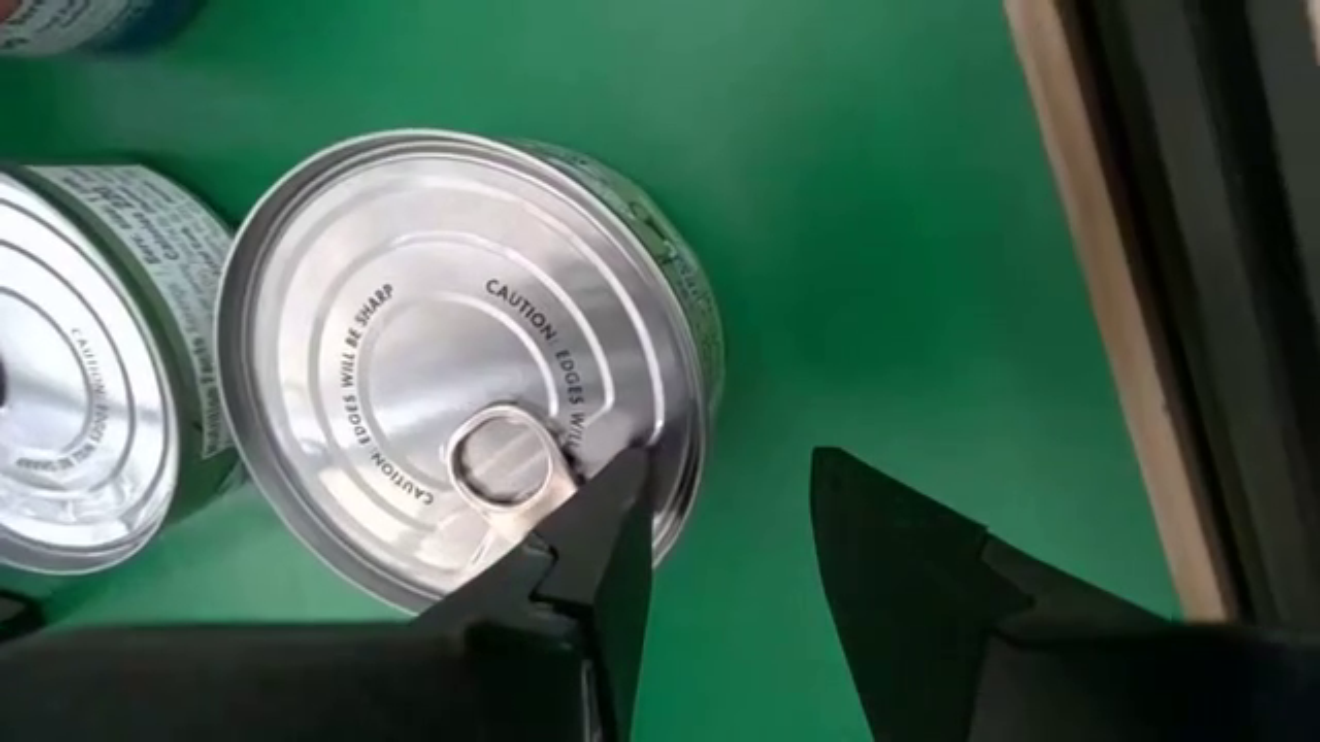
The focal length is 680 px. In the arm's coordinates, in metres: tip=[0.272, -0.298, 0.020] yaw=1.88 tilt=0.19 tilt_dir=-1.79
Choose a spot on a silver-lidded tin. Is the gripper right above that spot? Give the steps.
Silver-lidded tin: pixel (465, 361)
Spot straight below the gripper: (735, 428)
Error right in the image ~ -0.042 m
Error up in the image ~ 0.019 m
Image right, in the arm's axes = (cos(yaw), sin(yaw)) = (cos(1.88), sin(1.88)) = (-0.304, 0.953)
Image up, in the arm's axes = (-sin(yaw), cos(yaw)) = (-0.953, -0.304)
Move = error right * image right + error up * image up = -0.042 * (-0.304, 0.953) + 0.019 * (-0.953, -0.304) = (-0.005, -0.046) m
Goal = tip + move = (0.272, -0.298) + (-0.005, -0.046) = (0.267, -0.344) m
Length of the move = sqrt((-0.005)**2 + (-0.046)**2) = 0.046 m
Lined up (within 0.02 m)? 0.046 >= 0.02, so no
